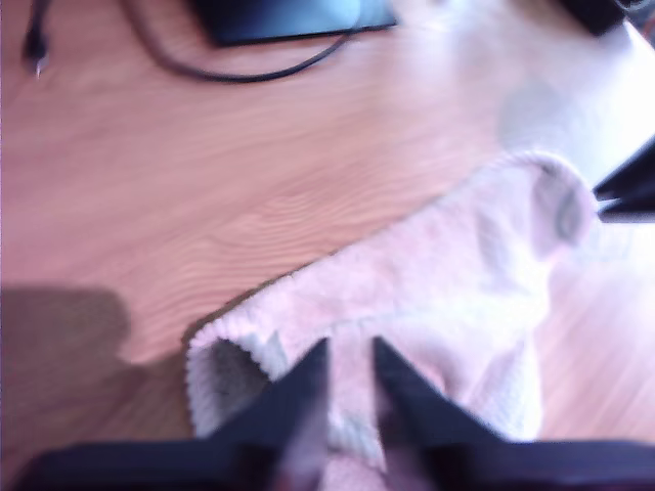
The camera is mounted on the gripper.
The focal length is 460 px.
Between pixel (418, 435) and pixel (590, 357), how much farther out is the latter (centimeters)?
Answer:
It's 24.0 cm deeper.
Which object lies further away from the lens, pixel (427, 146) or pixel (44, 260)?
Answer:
It would be pixel (427, 146).
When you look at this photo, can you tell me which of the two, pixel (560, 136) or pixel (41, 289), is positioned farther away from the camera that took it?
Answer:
Pixel (560, 136).
